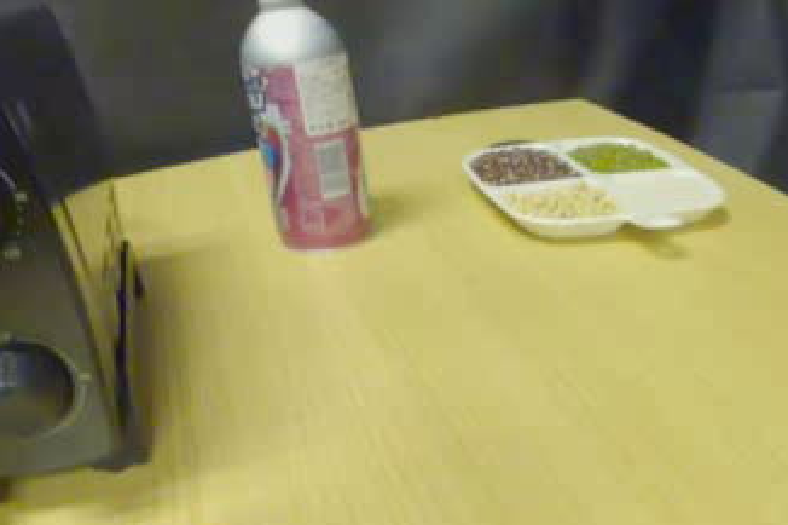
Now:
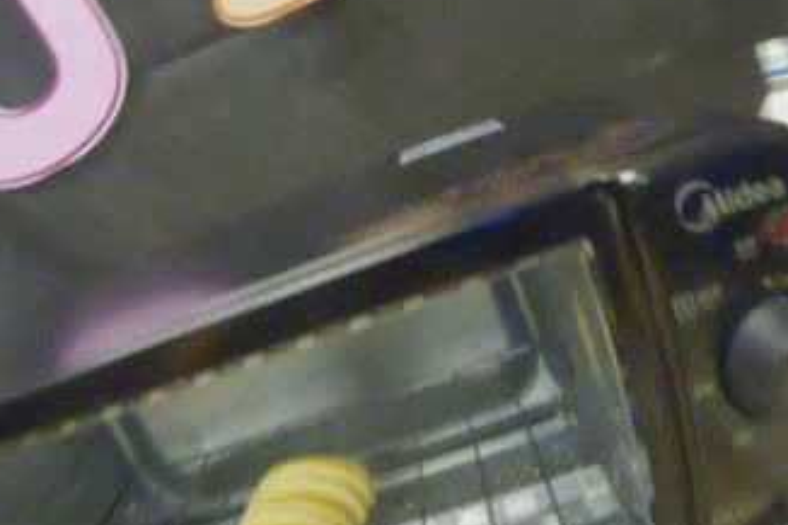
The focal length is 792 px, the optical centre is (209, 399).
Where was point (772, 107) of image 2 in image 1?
[255, 26]
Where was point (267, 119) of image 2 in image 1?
out of view
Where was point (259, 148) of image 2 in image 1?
out of view
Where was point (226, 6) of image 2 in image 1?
out of view
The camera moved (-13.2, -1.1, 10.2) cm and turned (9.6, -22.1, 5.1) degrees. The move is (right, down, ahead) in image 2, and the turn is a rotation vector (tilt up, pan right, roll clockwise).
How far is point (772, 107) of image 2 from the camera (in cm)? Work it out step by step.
In image 1: (255, 26)
Lens distortion: too large to triangulate
Estimated depth ≈ 32.1 cm
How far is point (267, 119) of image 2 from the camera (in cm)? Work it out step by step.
In image 1: out of view, so can't triangulate
Estimated depth ≈ 66.2 cm
